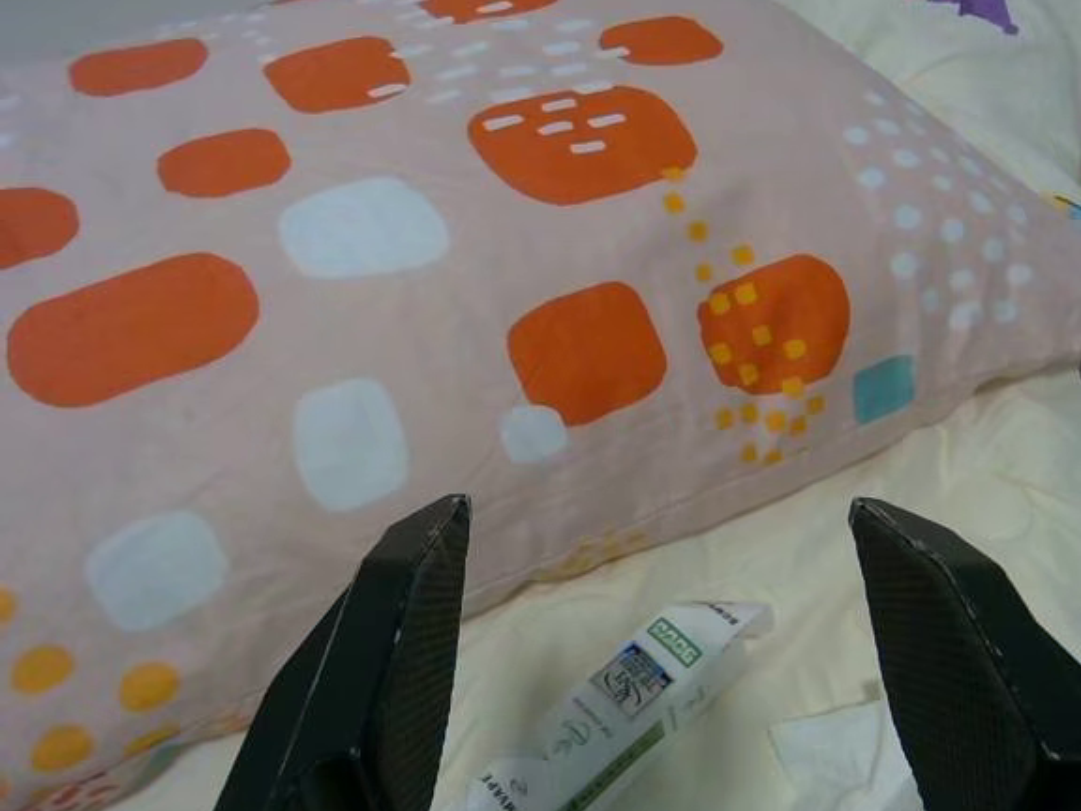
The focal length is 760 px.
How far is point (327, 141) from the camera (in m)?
0.30
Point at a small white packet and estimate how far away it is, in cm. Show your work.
Position in the image: (601, 701)
Edges: (557, 704), (628, 782)
Size in the image = √((628 - 557)² + (782 - 704)²) = 105 px
True size ≈ 4.2 cm
Depth = focal length × true size / size in the image = 760 × 4.2 / 105 = 30.4 cm
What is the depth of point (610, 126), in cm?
32.7
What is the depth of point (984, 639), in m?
0.08
